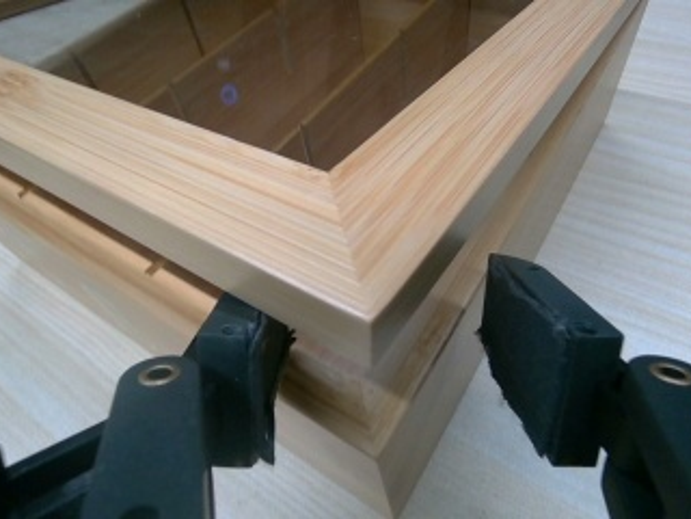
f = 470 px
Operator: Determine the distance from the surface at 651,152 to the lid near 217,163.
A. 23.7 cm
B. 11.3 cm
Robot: A. 23.7 cm
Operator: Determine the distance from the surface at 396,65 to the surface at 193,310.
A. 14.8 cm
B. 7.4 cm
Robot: A. 14.8 cm
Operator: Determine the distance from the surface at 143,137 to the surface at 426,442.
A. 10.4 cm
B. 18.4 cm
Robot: A. 10.4 cm
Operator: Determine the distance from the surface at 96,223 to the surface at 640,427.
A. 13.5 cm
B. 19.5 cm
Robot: A. 13.5 cm
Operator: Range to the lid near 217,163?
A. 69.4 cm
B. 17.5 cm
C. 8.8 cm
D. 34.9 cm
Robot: C. 8.8 cm
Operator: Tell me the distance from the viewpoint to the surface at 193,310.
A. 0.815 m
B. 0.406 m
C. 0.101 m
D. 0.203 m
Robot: C. 0.101 m
